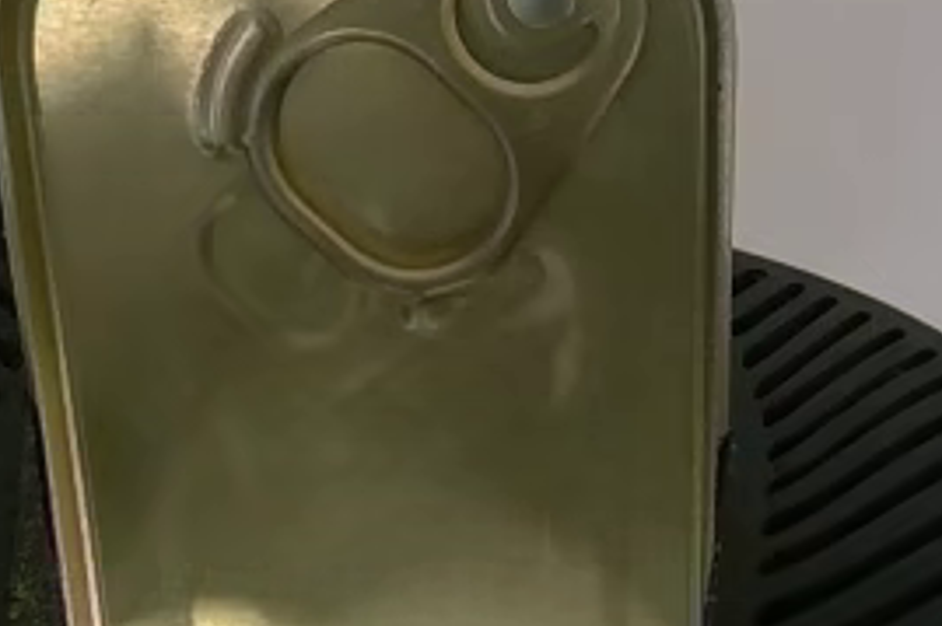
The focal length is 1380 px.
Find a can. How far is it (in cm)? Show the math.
Pixel: (358, 89)
Opposite edges: (36, 388), (723, 388)
Apparent size = 723 - 36 = 687 px
Actual size ~ 5.0 cm
Distance from the camera = focal length * actual size / apparent size = 1380 * 5.0 / 687 = 10.0 cm
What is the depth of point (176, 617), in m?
0.105
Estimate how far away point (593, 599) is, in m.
0.102
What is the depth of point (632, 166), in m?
0.096
